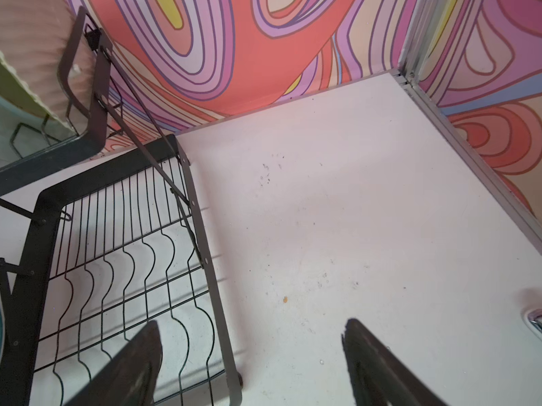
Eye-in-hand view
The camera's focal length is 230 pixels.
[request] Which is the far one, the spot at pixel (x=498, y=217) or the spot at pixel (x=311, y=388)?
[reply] The spot at pixel (x=498, y=217)
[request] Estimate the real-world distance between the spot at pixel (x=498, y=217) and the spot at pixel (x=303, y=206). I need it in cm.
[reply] About 25.6 cm
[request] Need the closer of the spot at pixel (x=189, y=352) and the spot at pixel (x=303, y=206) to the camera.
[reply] The spot at pixel (x=189, y=352)
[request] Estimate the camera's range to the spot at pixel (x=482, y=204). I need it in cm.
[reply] About 35.0 cm
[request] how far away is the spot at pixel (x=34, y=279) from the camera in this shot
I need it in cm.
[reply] About 32.3 cm
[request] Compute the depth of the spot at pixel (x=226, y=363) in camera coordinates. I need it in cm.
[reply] About 23.5 cm
